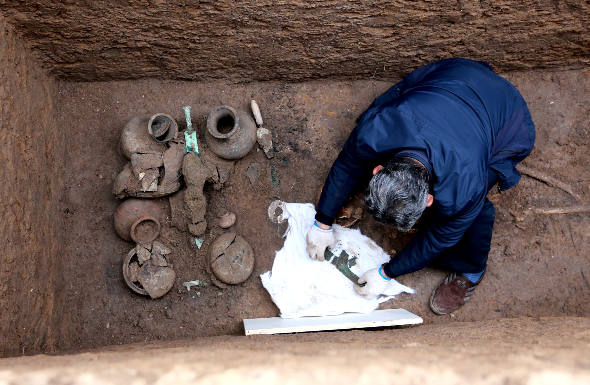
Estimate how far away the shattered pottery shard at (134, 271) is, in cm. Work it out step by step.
Endpoints: (133, 261), (135, 281)
Real span ~ 15.1 cm
Span in the image = sqrt((135 - 133)**2 + (281 - 261)**2) = 20 px
Focal length ~ 390 px
Distance from the camera = focal length * real span / span in the image = 390 * 15.1 / 20 = 294.4 cm
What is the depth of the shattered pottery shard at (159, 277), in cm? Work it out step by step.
Endpoints: (139, 272), (172, 285)
Real span ~ 26.7 cm
Span in the image = sqrt((172 - 139)**2 + (285 - 272)**2) = 35 px
Distance from the camera = focal length * real span / span in the image = 390 * 26.7 / 35 = 297.5 cm
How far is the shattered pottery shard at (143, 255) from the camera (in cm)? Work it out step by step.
Endpoints: (140, 245), (140, 264)
Real span ~ 14.8 cm
Span in the image = 264 - 245 = 19 px
Distance from the camera = focal length * real span / span in the image = 390 * 14.8 / 19 = 303.8 cm
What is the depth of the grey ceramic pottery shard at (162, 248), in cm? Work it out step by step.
Endpoints: (152, 248), (171, 251)
Real span ~ 14.7 cm
Span in the image = sqrt((171 - 152)**2 + (251 - 248)**2) = 19 px
Distance from the camera = focal length * real span / span in the image = 390 * 14.7 / 19 = 301.7 cm
